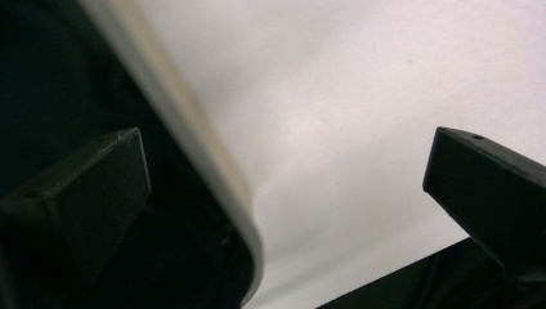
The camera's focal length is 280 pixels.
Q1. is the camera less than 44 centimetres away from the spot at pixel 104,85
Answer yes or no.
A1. yes

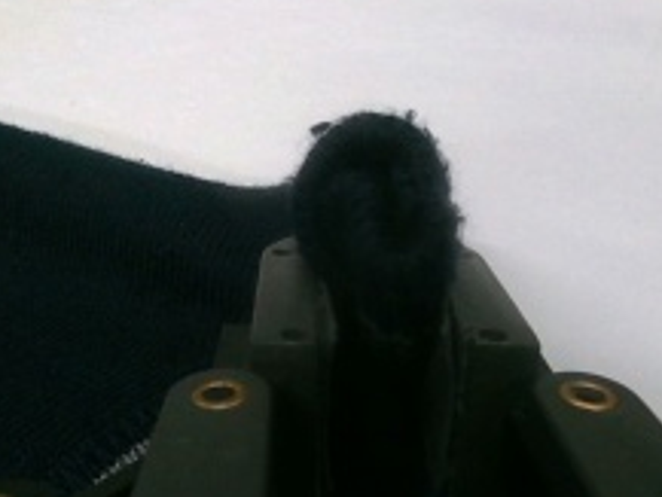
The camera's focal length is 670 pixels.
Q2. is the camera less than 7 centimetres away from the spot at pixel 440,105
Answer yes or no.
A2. no

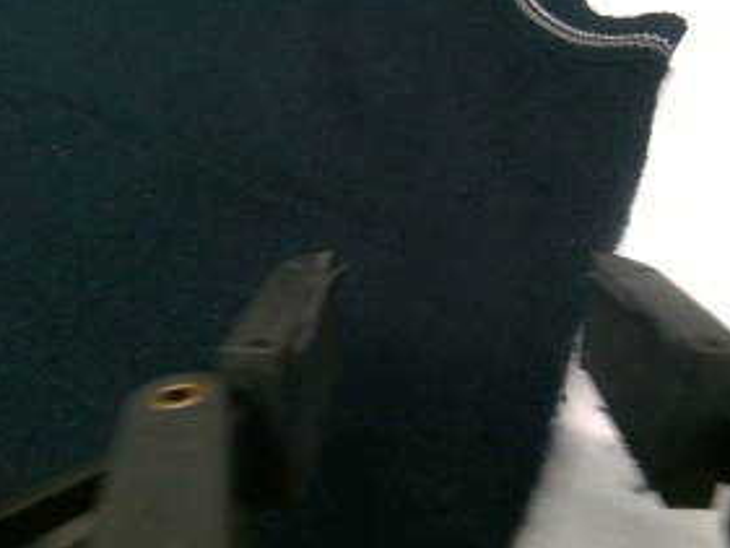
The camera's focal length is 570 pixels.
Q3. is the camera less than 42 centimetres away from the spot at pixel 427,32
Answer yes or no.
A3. yes

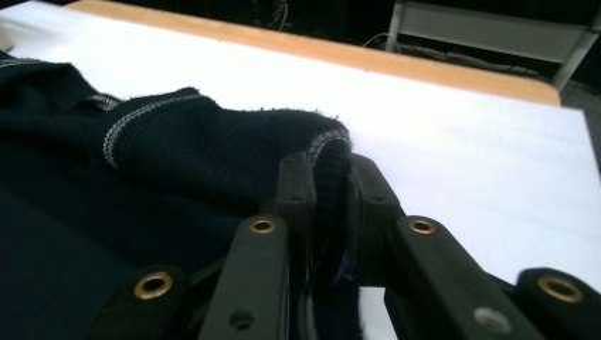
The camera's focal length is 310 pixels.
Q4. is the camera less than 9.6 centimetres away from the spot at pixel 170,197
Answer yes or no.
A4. no

